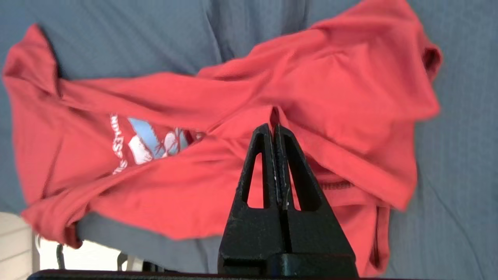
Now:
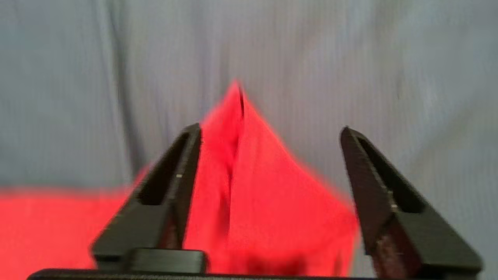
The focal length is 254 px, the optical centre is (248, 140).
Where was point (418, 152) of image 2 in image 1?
out of view
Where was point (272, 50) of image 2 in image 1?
out of view
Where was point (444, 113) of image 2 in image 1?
out of view
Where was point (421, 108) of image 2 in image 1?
out of view
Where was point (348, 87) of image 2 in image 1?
out of view
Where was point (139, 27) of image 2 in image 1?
out of view
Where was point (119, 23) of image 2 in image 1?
out of view
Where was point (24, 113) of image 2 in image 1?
out of view
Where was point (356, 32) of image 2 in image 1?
out of view
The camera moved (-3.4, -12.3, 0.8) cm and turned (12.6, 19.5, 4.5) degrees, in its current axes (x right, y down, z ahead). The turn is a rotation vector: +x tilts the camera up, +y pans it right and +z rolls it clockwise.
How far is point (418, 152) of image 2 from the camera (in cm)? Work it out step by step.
Match in image 1: out of view, so can't triangulate
Depth ≈ 25.8 cm
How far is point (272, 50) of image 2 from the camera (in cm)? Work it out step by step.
Match in image 1: out of view, so can't triangulate
Depth ≈ 30.1 cm
